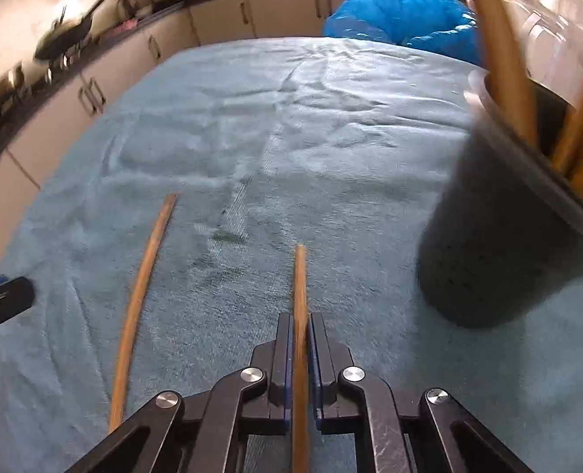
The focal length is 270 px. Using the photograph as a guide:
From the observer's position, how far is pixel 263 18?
40.30 inches

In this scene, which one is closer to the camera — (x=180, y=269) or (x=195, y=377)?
(x=195, y=377)

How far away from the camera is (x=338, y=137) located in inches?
7.84

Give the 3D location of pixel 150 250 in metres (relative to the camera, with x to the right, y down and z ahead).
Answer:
(-0.093, 0.008, 0.162)

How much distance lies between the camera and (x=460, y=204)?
0.085 meters

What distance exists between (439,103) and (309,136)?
0.144 metres

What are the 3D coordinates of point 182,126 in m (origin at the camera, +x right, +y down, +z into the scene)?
(-0.109, -0.111, 0.241)

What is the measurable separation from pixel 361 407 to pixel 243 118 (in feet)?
0.778

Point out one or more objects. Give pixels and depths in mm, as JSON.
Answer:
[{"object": "thin brown wooden chopstick", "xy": [300, 280], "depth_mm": 139}]

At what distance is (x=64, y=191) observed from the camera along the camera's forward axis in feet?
0.738

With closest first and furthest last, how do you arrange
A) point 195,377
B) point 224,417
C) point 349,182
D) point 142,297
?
1. point 224,417
2. point 195,377
3. point 142,297
4. point 349,182

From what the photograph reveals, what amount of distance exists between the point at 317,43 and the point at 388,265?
0.356m

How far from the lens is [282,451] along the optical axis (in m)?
0.097

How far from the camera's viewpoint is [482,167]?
6.6cm

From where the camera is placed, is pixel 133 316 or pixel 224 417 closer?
pixel 224 417

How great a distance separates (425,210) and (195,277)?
0.475 ft

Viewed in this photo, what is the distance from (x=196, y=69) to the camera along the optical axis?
12.94 inches

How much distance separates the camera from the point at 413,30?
1.493 feet
